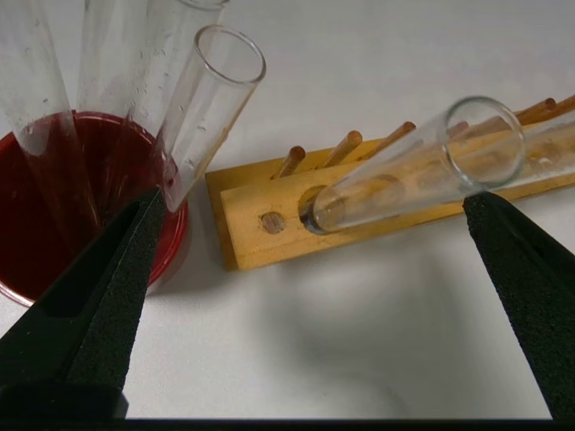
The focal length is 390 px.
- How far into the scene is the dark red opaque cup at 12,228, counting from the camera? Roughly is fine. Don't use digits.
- One hundred sixty-one millimetres
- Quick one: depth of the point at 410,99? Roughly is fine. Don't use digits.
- Two hundred eighty-seven millimetres
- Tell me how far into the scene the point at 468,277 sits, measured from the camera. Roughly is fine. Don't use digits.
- Two hundred seventy-two millimetres
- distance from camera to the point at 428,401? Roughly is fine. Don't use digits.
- Two hundred fifty-two millimetres
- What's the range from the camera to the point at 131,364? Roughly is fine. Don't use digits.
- Two hundred twenty-eight millimetres
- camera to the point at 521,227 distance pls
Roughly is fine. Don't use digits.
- Ninety-seven millimetres
